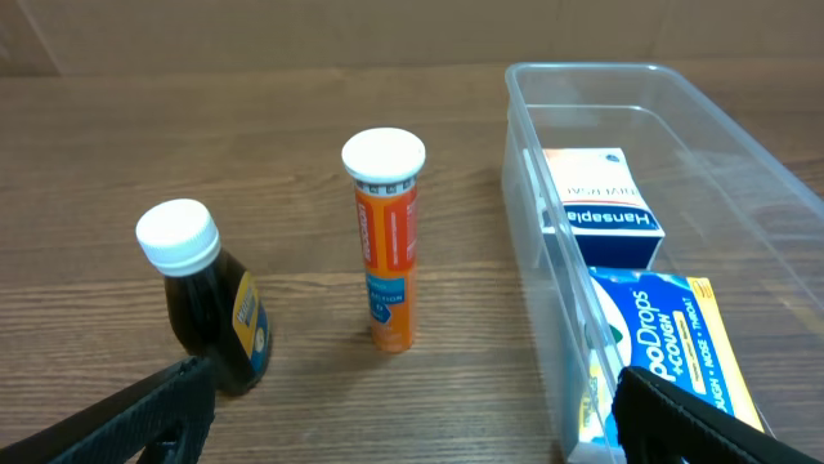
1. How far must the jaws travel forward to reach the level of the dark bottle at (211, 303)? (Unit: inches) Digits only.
3.4
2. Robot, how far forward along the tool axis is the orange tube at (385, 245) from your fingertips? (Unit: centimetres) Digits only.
9.4
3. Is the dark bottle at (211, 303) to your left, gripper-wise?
yes
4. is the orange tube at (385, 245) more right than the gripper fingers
no
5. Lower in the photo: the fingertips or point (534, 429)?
point (534, 429)
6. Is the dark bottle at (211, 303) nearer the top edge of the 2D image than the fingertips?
yes
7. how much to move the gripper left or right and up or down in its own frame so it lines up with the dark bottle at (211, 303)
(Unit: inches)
3.6 to the left and 1.6 down
